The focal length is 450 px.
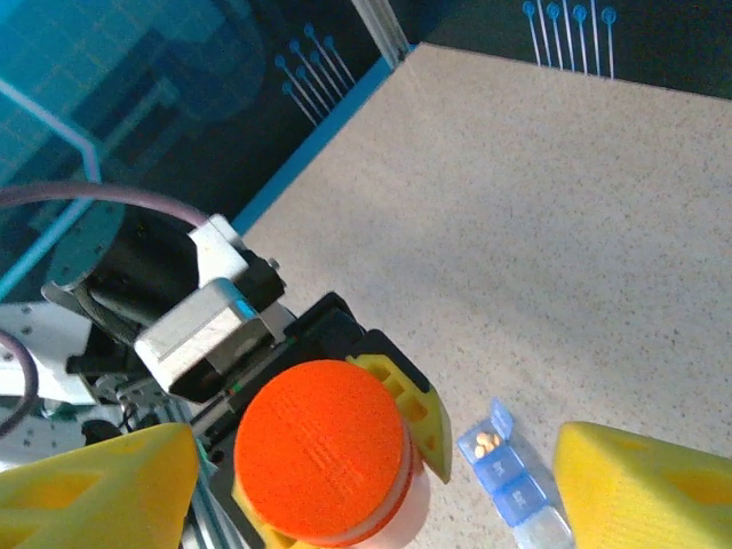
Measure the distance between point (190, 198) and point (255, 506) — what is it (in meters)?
0.741

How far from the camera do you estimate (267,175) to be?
0.844 metres

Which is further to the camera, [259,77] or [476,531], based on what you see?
[259,77]

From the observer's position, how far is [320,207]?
720 mm

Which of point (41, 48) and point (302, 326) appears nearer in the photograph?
point (302, 326)

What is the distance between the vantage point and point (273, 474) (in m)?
0.121

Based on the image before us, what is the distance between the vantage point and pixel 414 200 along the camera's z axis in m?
0.625

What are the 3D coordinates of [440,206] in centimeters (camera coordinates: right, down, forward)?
(9.7, -9.7, 59.7)

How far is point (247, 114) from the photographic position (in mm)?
767

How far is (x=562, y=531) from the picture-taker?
0.351 metres

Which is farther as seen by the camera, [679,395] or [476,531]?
[476,531]

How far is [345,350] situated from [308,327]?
2.9cm

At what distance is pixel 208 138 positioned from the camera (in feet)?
2.449

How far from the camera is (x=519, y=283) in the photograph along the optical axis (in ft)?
1.605

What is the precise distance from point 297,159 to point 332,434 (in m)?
0.761

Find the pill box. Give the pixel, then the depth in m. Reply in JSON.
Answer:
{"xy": [520, 486], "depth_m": 0.378}

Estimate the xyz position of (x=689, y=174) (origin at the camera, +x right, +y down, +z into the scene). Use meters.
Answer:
(0.329, -0.107, 0.454)

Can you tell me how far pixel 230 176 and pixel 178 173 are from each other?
90mm
